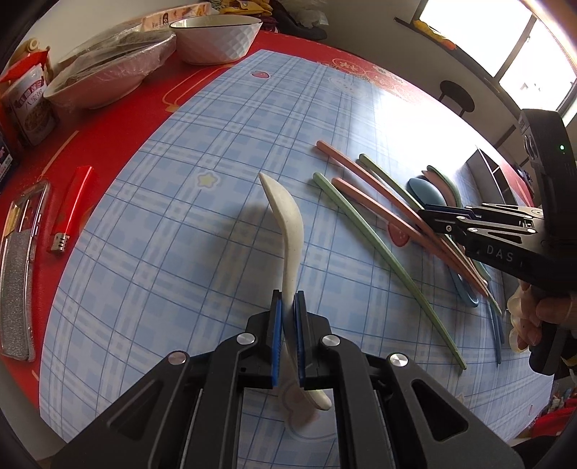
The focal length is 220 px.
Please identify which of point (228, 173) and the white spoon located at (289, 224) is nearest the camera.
white spoon located at (289, 224)
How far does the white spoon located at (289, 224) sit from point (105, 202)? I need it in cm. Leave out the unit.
14.6
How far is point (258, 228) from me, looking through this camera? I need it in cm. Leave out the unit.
14.7
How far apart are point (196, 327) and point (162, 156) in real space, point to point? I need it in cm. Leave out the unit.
14.0
